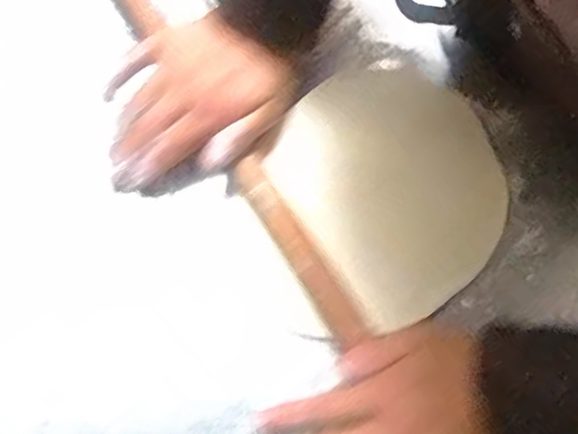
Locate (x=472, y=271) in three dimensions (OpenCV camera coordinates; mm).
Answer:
(133, 40, 441)

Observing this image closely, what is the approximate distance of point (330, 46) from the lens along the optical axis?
1.623 feet

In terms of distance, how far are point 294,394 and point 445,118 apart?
0.243 meters

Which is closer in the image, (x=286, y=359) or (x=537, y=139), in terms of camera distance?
(x=286, y=359)

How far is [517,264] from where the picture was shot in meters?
0.461

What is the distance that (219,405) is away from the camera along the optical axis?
422mm

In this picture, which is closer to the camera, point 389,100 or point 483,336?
point 483,336

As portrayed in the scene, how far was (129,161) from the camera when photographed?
1.431 feet

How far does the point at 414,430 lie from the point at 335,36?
12.11 inches

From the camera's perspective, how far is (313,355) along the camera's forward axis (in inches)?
16.72

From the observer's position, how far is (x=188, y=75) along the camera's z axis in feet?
1.384

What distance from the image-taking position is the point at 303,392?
41.6 centimetres

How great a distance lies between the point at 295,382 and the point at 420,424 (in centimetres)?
8.8

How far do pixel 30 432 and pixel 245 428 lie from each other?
0.146 m

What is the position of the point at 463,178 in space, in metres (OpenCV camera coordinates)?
(0.135, -0.030, 0.468)

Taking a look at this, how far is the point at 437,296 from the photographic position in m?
0.434

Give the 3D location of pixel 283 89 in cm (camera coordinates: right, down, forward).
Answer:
(-0.4, -9.2, 43.5)

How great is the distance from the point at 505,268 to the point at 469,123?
0.117 meters

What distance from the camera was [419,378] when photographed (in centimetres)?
38.7

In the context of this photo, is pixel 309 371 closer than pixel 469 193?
Yes

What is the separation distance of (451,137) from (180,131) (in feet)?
0.694
